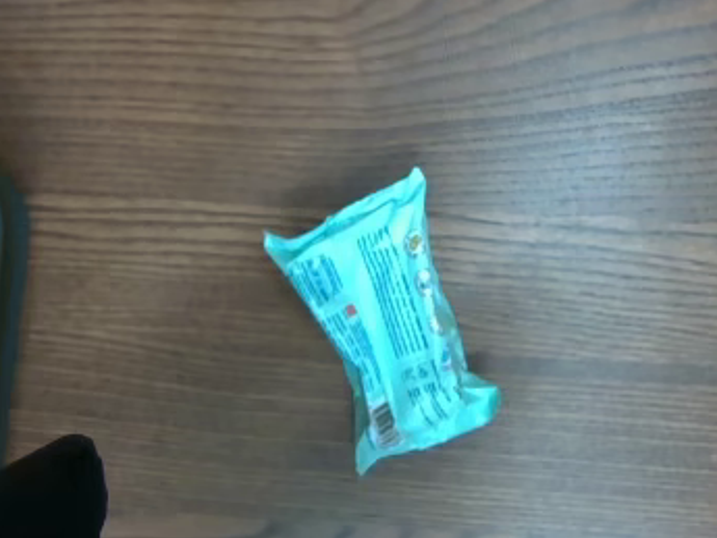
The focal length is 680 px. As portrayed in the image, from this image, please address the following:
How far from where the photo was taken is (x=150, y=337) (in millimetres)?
366

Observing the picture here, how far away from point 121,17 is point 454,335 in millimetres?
236

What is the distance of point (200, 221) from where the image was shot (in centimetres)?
35.9

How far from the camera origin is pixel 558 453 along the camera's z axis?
13.31 inches

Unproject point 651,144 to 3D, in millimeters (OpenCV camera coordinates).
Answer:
(148, -63, 323)

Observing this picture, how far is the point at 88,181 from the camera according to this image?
0.367 m

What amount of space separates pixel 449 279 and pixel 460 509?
4.65 inches

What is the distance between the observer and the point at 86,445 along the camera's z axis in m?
0.100

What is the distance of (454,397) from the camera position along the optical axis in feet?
1.030

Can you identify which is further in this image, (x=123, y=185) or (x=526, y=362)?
(x=123, y=185)

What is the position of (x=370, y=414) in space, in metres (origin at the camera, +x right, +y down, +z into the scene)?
(0.007, 0.067, 0.320)

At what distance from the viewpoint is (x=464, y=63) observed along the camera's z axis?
33.5cm

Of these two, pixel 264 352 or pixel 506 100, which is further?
pixel 264 352

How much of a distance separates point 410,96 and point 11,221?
0.209m

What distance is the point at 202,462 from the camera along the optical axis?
365mm

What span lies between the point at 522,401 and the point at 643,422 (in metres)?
0.062

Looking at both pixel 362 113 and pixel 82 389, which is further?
pixel 82 389

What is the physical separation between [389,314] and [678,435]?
0.161 meters

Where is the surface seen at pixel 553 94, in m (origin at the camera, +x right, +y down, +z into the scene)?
(0.099, -0.089, 0.329)

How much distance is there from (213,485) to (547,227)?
8.54 inches

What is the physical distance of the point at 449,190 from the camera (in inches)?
13.37
